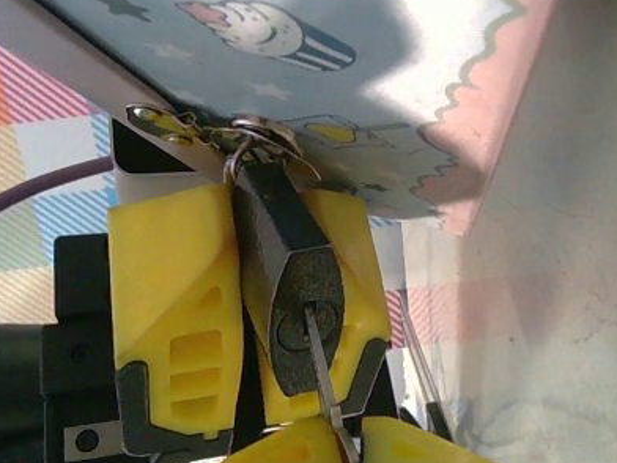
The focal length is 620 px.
<question>camera distance: point 10,309 less than point 137,123?
A) Yes
B) No</question>
<answer>B</answer>
<question>How far from the camera would you say point 265,370 is?
A) 134 millimeters
B) 36 millimeters
C) 69 millimeters</question>
<answer>A</answer>
<question>What's the depth to point 164,427?
A) 100 millimeters
B) 71 millimeters
C) 140 millimeters
D) 196 millimeters</question>
<answer>C</answer>
<question>What depth would a depth sensor at the camera report for point 587,174?
A) 192 millimeters
B) 111 millimeters</question>
<answer>A</answer>
